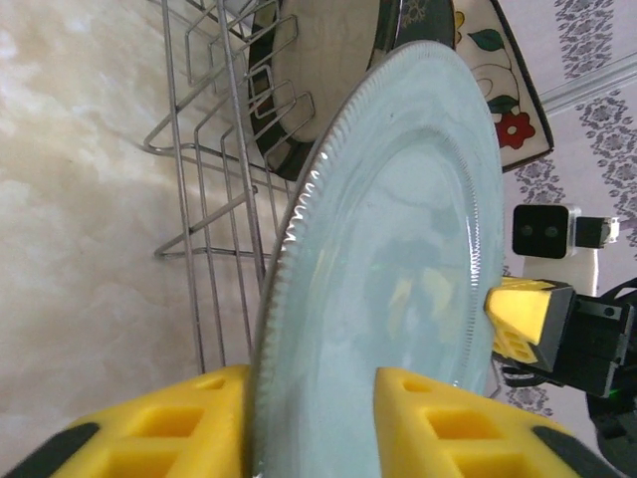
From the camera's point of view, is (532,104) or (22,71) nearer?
(22,71)

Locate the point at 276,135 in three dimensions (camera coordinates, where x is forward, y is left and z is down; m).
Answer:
(0.363, 0.033, -0.098)

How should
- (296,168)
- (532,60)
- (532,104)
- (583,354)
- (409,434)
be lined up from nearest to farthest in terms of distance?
(409,434) < (583,354) < (296,168) < (532,104) < (532,60)

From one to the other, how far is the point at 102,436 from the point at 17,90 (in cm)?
24.2

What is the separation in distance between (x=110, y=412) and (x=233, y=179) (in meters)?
0.300

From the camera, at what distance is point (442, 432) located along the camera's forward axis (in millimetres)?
72

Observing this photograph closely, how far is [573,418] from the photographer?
2.254 ft

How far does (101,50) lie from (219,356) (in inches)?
9.24

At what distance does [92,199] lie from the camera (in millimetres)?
240

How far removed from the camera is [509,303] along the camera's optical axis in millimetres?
236

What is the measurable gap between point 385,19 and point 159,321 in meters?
0.237

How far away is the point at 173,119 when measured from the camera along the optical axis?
0.239 m

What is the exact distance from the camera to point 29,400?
0.607ft

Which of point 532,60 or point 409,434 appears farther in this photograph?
point 532,60

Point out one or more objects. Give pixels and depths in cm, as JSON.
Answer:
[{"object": "square floral plate", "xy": [508, 100], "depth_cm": 38.4}, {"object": "brown-rimmed plate", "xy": [318, 70], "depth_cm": 31.8}]

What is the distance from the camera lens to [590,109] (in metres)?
0.729

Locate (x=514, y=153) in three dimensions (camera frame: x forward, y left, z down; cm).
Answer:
(37.7, -19.6, -8.6)

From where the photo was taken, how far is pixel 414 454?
2.38 inches
